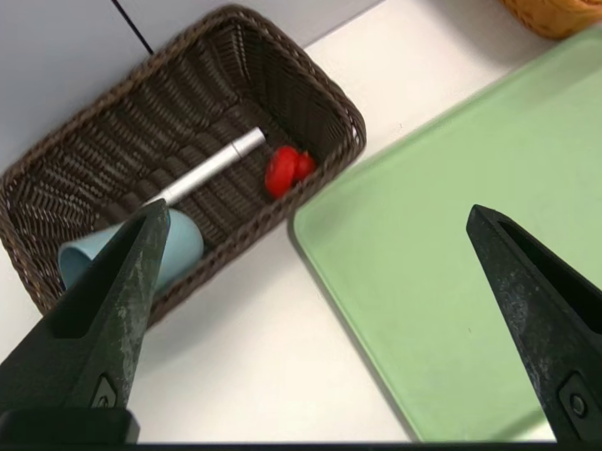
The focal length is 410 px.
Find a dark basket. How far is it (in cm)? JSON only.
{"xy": [232, 80], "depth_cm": 42.7}
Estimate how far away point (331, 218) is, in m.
0.405
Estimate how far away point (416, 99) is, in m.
0.428
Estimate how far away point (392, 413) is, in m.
0.349
